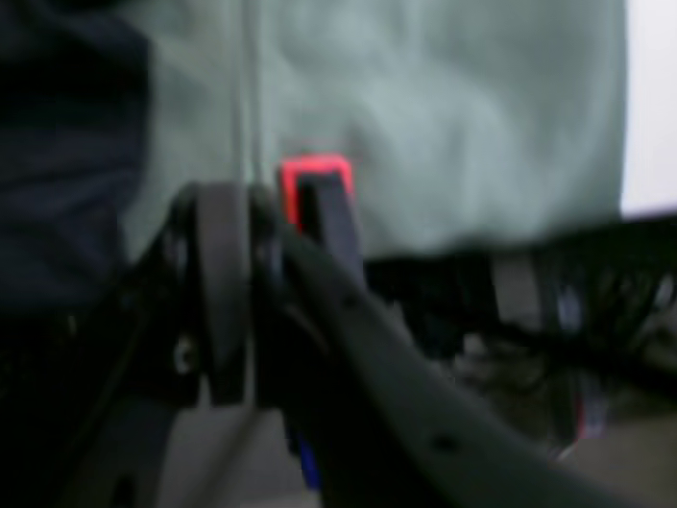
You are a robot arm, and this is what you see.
- measured depth of the point at (x=541, y=0): 25.7 cm.
- point-to-point distance the point at (x=604, y=64)–the point at (x=495, y=181): 7.9 cm.
- the point at (x=603, y=80) camera depth: 26.7 cm.
- depth of the point at (x=616, y=166): 26.7 cm.
- camera-to-point at (x=595, y=10) distance: 26.6 cm.
- depth to the point at (x=479, y=90): 24.7 cm.
- depth of the point at (x=604, y=64): 26.7 cm.
- the point at (x=495, y=181) distance from viewpoint: 24.5 cm.
